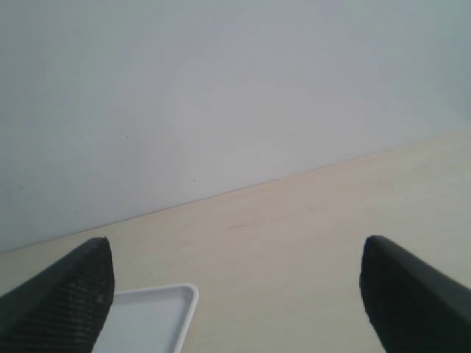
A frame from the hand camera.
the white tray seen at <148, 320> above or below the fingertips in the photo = Below.
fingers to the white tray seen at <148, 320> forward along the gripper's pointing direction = 0.254 m.
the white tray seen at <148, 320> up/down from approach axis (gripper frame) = 0.266 m down.
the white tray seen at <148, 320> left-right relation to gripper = Left.
